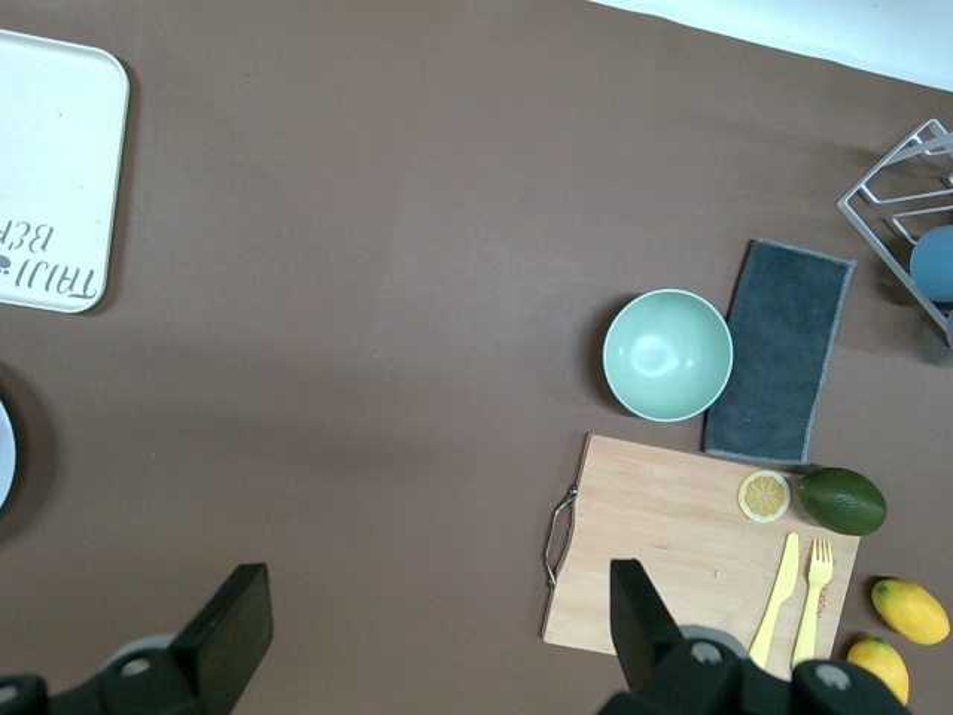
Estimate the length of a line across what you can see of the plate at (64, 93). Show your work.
Real span: about 26.9 cm
Edge pixels: (64, 42), (64, 312)
Span in pixels = 312 - 42 = 270 px
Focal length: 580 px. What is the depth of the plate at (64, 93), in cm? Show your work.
Depth = focal length * real span / span in pixels = 580 * 26.9 / 270 = 57.8 cm
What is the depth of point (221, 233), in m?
0.595
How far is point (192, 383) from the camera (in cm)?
60.2
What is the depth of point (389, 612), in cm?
62.8
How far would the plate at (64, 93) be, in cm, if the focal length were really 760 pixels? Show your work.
Depth = focal length * real span / span in pixels = 760 * 26.9 / 270 = 75.7 cm
